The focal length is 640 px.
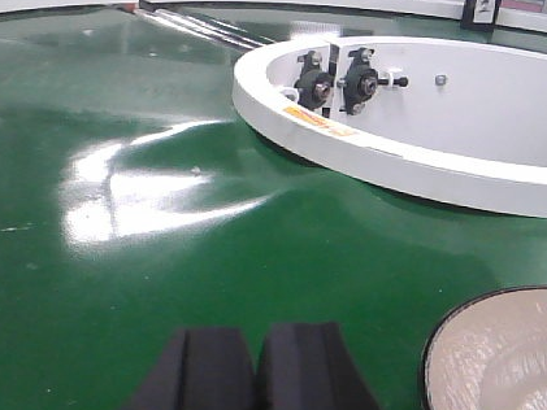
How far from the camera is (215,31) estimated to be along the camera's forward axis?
3.564 ft

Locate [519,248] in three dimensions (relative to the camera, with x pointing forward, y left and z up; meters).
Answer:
(0.490, -0.184, -0.033)

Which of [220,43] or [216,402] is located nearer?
[216,402]

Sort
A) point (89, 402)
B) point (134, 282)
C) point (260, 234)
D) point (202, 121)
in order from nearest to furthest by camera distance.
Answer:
point (89, 402), point (134, 282), point (260, 234), point (202, 121)

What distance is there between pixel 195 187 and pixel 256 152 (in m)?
0.107

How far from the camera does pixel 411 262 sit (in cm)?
45.4

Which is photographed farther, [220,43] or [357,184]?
[220,43]

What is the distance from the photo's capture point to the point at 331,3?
1436 mm

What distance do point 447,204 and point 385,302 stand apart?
174 millimetres

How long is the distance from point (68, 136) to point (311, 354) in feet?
1.817

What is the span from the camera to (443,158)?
1.796ft

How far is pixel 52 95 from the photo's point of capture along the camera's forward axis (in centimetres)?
72.0

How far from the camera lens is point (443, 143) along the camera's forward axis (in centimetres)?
107.8

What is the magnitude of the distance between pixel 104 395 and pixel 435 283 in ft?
0.759

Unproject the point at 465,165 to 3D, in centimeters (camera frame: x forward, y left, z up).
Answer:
(54.1, -15.9, 3.3)

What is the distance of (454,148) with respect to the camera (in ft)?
3.538

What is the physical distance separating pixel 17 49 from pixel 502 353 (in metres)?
0.778

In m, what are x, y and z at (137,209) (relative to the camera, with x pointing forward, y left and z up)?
(0.488, 0.104, -0.004)

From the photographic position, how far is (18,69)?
798 mm

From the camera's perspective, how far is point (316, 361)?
0.103 metres

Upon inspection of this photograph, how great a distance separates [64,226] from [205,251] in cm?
10.4

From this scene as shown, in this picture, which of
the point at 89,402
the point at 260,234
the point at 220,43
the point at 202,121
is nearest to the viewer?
the point at 89,402

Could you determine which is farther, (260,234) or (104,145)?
(104,145)
